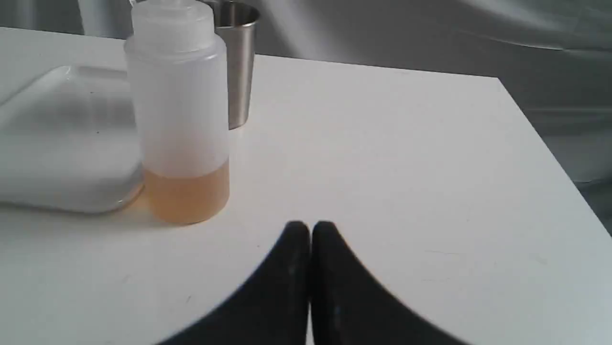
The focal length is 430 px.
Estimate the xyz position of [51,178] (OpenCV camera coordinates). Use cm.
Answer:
(-23.1, 1.5, 39.1)

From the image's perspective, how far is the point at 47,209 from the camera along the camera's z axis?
0.360m

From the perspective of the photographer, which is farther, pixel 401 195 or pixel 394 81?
pixel 394 81

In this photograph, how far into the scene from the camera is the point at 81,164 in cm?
41.3

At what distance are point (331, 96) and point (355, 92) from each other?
42 mm

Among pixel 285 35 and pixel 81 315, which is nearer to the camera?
pixel 81 315

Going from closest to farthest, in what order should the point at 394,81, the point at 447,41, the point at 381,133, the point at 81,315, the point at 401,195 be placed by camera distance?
the point at 81,315
the point at 401,195
the point at 381,133
the point at 394,81
the point at 447,41

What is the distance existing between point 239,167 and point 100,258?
15.9 centimetres

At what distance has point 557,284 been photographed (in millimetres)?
354

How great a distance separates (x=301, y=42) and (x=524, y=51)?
64.1 centimetres

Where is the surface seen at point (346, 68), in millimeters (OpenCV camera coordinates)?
(65, -154, 697)

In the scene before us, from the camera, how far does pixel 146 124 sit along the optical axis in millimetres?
307

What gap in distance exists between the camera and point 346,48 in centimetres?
125.6

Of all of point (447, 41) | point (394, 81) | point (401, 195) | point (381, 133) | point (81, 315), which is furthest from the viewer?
point (447, 41)

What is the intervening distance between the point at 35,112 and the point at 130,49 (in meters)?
0.270

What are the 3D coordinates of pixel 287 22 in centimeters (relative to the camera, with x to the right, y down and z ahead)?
(-5.5, -39.6, 121.5)

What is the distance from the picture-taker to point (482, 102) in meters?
0.637

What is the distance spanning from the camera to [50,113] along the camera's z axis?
1.586ft

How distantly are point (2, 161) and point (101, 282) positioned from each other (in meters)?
0.192

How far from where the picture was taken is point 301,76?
2.127 ft

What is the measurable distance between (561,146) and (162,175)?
57.93 inches

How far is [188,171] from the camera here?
0.330 metres

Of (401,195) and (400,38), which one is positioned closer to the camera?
(401,195)
